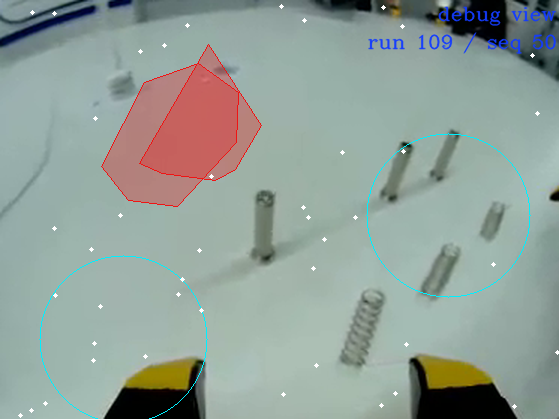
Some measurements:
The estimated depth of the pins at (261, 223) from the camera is 19.4 cm.
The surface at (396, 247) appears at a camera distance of 23.8 cm.
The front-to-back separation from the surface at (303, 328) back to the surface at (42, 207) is 5.6 cm.
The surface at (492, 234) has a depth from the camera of 24.7 cm.
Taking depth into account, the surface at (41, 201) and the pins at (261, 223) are 23.3 cm apart.
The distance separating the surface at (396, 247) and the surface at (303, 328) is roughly 10.2 cm.
